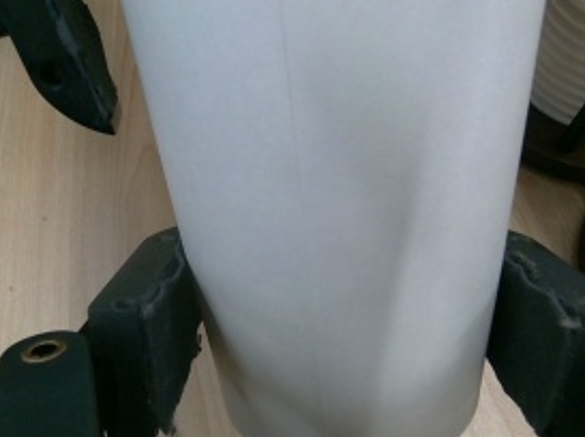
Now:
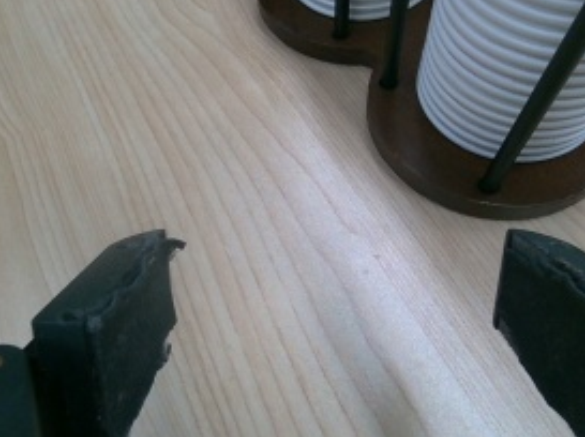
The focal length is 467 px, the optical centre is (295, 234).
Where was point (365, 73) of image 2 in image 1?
[582, 196]
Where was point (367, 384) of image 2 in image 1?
out of view
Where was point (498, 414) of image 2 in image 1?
out of view
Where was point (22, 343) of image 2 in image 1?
hidden
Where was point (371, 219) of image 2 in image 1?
hidden
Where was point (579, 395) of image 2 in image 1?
on the gripper
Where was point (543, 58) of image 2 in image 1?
out of view
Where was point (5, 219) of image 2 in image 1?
hidden
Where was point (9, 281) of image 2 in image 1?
hidden
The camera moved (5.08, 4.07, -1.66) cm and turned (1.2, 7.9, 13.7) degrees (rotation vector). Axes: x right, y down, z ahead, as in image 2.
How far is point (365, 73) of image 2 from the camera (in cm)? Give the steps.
In image 1: (582, 196)
Lens distortion: small
Without the rotation = (582, 196) rotated by (-1.2, -7.9, -13.7) degrees = (485, 153)
Disparity in x = 485 - 365 = 120 px
Pixels from centre = 485 - 295 = 190 px
Depth = (focal length * move right - pixels from centre * move ahead) / disparity = (467 * 5.08 - 190 * (-1.66)) / 120 = (2372.36 - (-315.4)) / 120 = 2687.76 / 120 = 22.4 cm
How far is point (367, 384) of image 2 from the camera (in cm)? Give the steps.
In image 1: out of view, so can't triangulate
Depth ≈ 15.9 cm
